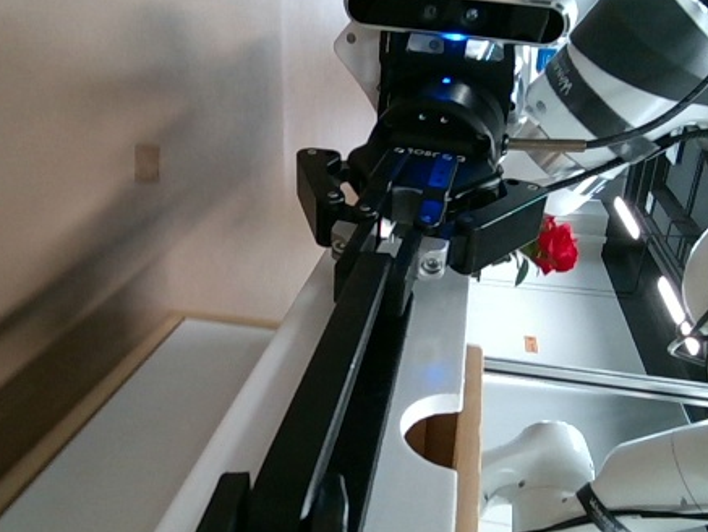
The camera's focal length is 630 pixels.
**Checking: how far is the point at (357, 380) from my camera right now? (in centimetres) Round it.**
22

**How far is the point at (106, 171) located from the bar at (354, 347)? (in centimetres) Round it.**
21

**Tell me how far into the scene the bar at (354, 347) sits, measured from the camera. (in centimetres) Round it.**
19

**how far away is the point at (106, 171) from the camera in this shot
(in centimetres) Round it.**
33

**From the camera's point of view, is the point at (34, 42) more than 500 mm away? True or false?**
False.

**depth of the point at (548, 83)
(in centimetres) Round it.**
46

